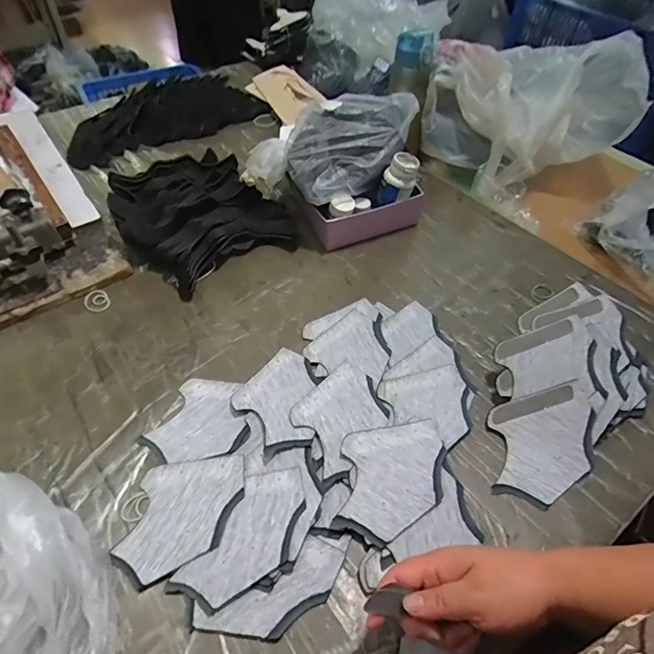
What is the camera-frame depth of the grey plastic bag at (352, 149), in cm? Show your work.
Edges: (286, 147), (404, 147)
Real size parallel to the image plane ~ 17.8 cm
Size in the image = 404 - 286 = 118 px
Focal length ~ 450 px
Distance from the camera = focal length * real size / size in the image = 450 * 17.8 / 118 = 67.9 cm
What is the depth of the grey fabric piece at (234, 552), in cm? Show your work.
Edges: (300, 473), (200, 606)
Real size parallel to the image plane ~ 15.7 cm
Size in the image = sqrt((300 - 200)**2 + (606 - 473)**2) = 166 px
Distance from the camera = focal length * real size / size in the image = 450 * 15.7 / 166 = 42.6 cm
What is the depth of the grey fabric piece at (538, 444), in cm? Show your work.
Edges: (546, 389), (545, 505)
Real size parallel to the image plane ~ 12.4 cm
Size in the image = sqrt((546 - 545)**2 + (505 - 389)**2) = 116 px
Distance from the camera = focal length * real size / size in the image = 450 * 12.4 / 116 = 48.1 cm
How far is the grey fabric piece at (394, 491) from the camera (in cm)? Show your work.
Edges: (387, 427), (387, 545)
Real size parallel to the image plane ~ 12.1 cm
Size in the image = 545 - 427 = 118 px
Distance from the camera = focal length * real size / size in the image = 450 * 12.1 / 118 = 46.1 cm
